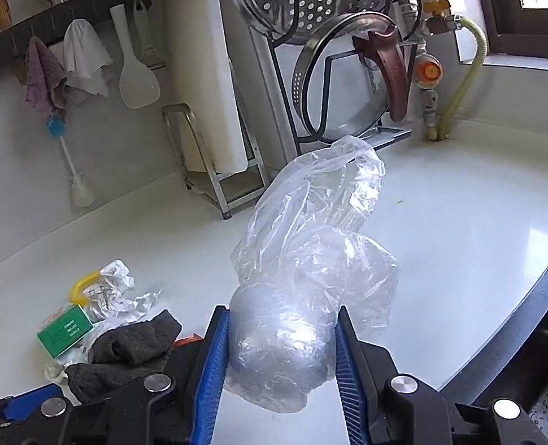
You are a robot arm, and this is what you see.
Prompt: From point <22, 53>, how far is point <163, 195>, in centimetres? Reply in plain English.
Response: Straight-line distance, point <22, 53> to point <163, 195>: 39.0 cm.

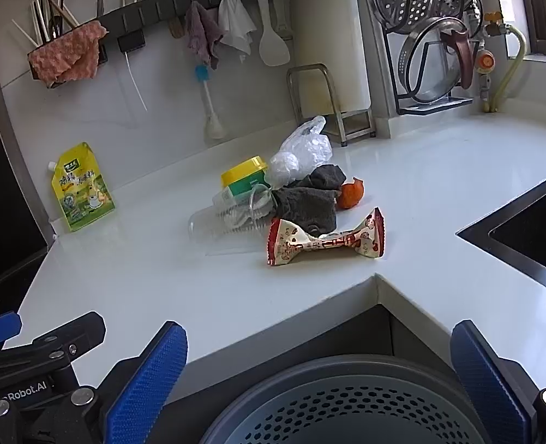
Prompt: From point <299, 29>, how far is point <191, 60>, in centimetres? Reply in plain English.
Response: Straight-line distance, point <299, 29> to point <191, 60>: 25.4 cm.

